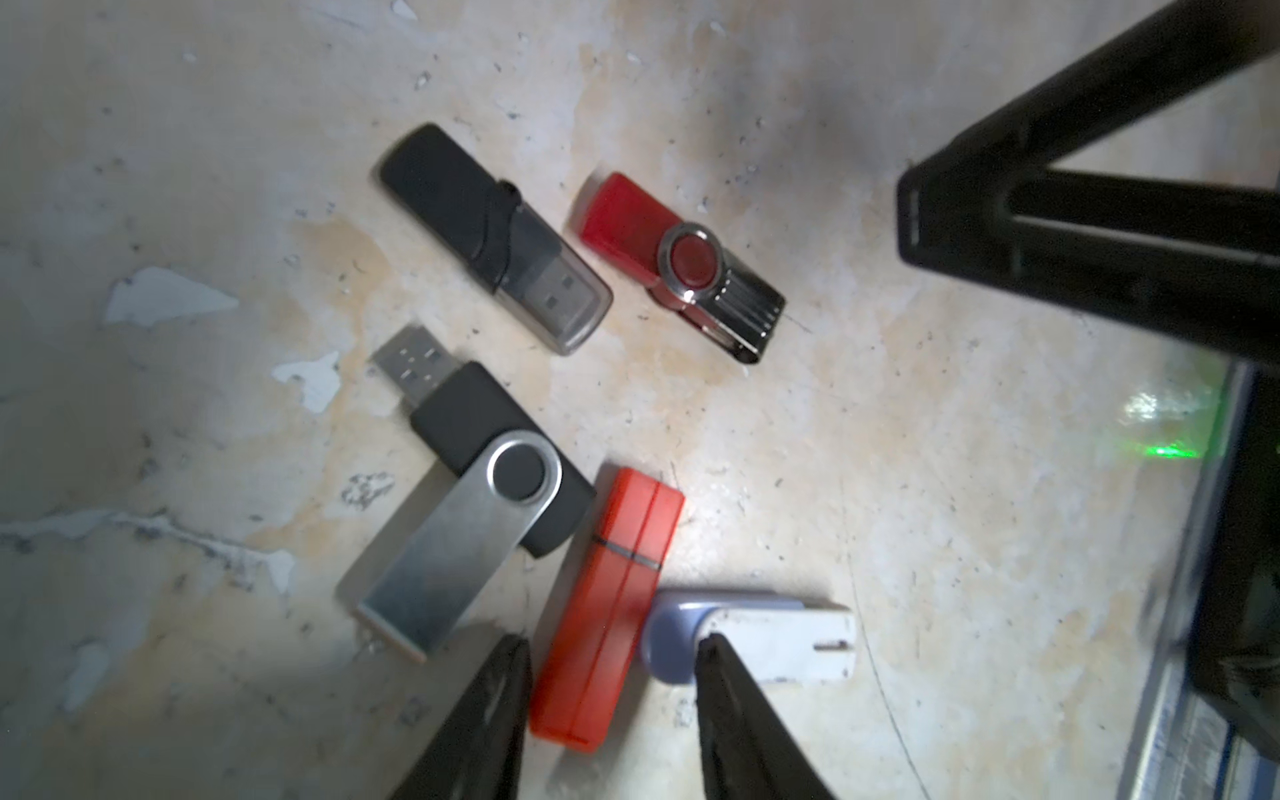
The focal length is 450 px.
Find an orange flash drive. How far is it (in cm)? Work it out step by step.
Location: (609, 609)
Endpoints: (569, 597), (644, 624)
Apparent span = sqrt((644 - 569)^2 + (624 - 597)^2) = 80 px
Physical span: about 1.6 cm
Depth = focal length * physical span / apparent span = 450 * 1.6 / 80 = 9.0 cm
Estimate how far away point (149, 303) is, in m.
0.082
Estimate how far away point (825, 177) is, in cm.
13.2
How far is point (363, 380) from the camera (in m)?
0.091
